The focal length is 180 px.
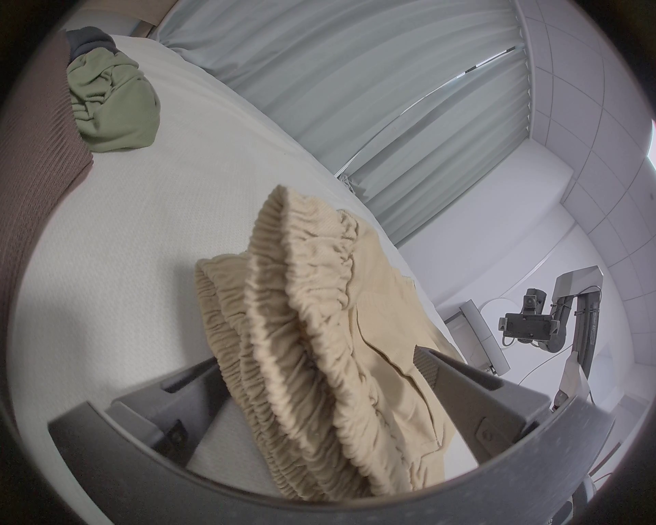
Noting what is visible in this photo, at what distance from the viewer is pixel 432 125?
99.5 centimetres

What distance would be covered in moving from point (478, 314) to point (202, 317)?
2.643 meters

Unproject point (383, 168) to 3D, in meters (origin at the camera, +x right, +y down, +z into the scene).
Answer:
(0.440, -0.746, 1.262)

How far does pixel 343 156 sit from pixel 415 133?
58.5 centimetres

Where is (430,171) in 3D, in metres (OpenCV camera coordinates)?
(0.953, -0.857, 1.398)

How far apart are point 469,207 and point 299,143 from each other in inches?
78.66

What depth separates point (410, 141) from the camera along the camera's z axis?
3.578 ft

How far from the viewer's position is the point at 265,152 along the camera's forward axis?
256mm

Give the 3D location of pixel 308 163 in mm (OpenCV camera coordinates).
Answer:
(-68, -343, 561)

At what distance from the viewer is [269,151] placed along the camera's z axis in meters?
0.276

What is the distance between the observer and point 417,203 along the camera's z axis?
1667 millimetres

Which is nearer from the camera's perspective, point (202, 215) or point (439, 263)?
point (202, 215)

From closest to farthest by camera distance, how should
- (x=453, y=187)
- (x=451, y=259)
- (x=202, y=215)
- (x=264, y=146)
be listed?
(x=202, y=215), (x=264, y=146), (x=453, y=187), (x=451, y=259)

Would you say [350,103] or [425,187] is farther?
[425,187]

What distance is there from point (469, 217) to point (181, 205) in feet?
7.995

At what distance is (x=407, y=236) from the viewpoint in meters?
2.082

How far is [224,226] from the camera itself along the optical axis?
10.2 centimetres

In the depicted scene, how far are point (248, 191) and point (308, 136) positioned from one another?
107.8 centimetres

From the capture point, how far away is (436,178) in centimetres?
147.0

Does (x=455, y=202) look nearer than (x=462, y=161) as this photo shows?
No

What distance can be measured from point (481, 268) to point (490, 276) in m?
0.207

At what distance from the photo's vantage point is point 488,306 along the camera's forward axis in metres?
1.774

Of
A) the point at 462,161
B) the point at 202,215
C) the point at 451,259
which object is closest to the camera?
the point at 202,215
